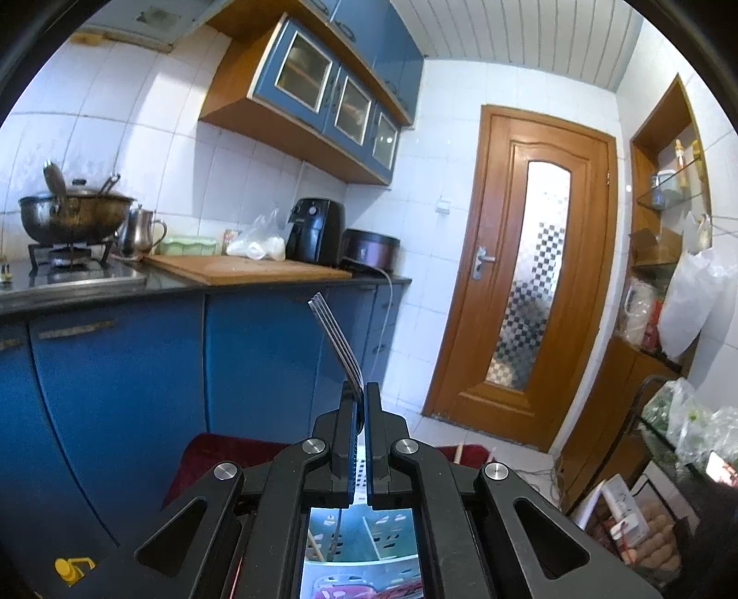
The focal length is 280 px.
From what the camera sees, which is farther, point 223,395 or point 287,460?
point 223,395

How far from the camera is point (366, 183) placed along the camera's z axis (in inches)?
63.79

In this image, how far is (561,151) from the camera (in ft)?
3.629

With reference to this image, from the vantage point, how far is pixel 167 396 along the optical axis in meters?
0.467

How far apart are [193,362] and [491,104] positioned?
6.234 ft

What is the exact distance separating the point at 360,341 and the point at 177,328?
866mm

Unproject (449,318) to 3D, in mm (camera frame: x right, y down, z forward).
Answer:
(476, 15, 1524)

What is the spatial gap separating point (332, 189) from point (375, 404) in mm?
1679

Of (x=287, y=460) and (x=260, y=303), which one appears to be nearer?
(x=287, y=460)

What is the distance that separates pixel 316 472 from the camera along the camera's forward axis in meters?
0.073

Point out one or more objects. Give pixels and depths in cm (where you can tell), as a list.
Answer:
- wooden door (526, 277): 132.9 cm
- metal fork (333, 341)
- counter (223, 290): 54.3 cm

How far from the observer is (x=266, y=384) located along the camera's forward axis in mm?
761

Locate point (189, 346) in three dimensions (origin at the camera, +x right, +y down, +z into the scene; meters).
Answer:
(-0.354, 0.063, 0.504)

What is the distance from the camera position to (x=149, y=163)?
2.097 feet

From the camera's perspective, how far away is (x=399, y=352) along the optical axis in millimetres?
1688

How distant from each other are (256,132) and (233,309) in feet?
2.598

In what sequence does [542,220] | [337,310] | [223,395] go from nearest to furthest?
[223,395]
[337,310]
[542,220]

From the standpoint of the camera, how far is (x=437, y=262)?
1.530 meters
